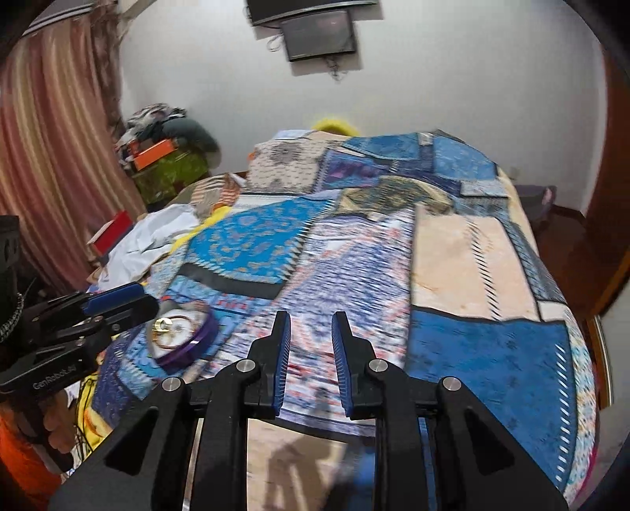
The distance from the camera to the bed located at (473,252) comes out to 0.28 m.
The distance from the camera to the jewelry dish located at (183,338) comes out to 0.25 m.
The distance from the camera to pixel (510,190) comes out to 0.47 m.
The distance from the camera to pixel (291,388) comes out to 0.18 m.
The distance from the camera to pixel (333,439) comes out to 0.13 m.
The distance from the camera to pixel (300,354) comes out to 0.20 m.
